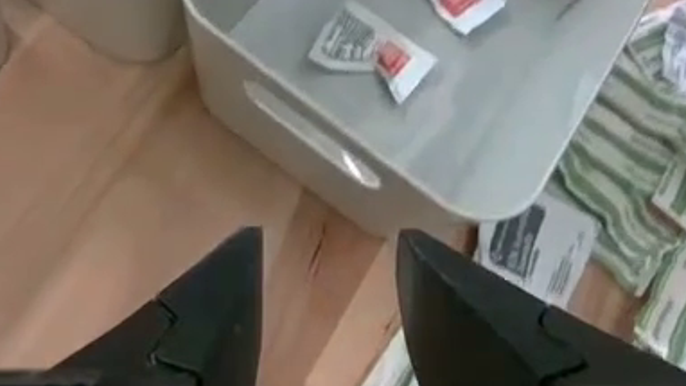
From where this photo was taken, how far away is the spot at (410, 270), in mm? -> 99 mm.
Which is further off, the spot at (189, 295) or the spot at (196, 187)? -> The spot at (196, 187).
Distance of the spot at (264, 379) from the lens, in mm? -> 229 mm.
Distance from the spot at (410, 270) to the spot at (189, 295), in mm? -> 39 mm.
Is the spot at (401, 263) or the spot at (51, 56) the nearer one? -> The spot at (401, 263).
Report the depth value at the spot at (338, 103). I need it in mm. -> 266 mm.
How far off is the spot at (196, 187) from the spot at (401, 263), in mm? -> 156 mm.
